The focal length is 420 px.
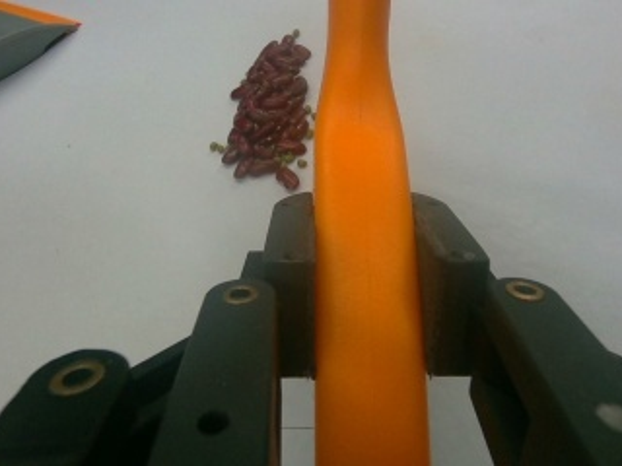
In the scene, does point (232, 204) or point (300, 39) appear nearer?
point (232, 204)

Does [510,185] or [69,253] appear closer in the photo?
[510,185]

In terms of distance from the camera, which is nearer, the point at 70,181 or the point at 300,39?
the point at 70,181

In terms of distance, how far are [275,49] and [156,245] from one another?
6.05 inches

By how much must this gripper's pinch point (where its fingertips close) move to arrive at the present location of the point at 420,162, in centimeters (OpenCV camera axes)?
(4.3, -4.3, 10.2)

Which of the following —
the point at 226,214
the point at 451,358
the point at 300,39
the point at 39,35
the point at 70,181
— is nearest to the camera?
the point at 451,358

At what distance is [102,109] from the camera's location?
0.284m

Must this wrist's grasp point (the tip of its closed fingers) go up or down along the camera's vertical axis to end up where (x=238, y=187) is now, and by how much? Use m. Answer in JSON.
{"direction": "up", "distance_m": 0.031}

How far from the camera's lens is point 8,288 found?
22.1cm

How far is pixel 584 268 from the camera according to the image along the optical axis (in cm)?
17.2

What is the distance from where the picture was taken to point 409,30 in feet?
0.886

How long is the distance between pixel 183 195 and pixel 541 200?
18.0cm

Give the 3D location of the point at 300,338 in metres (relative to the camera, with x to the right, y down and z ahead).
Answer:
(-0.002, 0.018, 0.074)

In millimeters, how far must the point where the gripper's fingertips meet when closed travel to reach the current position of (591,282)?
117

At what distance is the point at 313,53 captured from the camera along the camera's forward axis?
0.274 m

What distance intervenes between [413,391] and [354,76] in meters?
0.060

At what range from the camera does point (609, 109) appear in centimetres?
21.0

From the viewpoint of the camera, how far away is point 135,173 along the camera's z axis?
0.810ft

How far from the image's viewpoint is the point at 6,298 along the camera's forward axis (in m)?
0.219

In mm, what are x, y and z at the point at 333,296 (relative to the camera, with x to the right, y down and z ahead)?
(4, 11, 76)

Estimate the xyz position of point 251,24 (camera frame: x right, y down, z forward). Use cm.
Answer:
(-4.2, -15.0, 30.4)

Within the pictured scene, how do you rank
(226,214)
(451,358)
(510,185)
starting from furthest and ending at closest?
(226,214) > (510,185) > (451,358)

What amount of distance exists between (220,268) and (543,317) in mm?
161

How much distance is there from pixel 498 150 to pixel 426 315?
16.2cm

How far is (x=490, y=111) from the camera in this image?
0.223 metres

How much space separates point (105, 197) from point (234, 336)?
0.212 meters

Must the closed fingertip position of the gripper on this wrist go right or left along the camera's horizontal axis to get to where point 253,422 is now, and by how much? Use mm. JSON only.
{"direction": "left", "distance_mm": 19}
